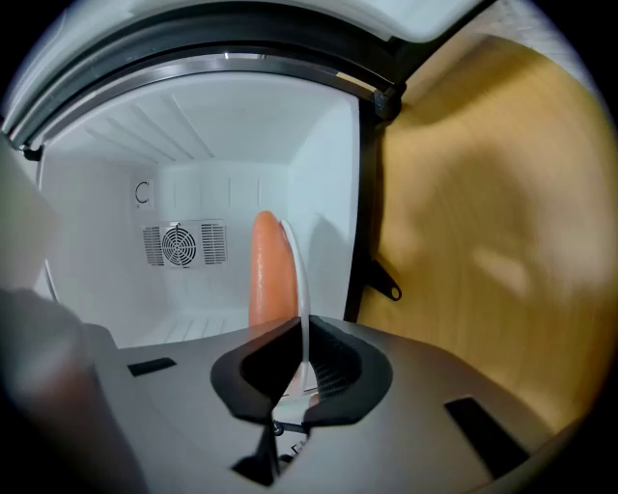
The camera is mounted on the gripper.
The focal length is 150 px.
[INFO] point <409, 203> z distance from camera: 12.2 centimeters
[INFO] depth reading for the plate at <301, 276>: 11.5 centimeters
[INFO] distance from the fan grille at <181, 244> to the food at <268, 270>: 27.2 centimeters
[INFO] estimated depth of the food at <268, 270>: 11.7 centimeters
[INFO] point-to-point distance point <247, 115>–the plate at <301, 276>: 18.2 centimeters
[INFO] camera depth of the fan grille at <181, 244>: 25.0 centimeters
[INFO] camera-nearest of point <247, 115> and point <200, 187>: point <247, 115>
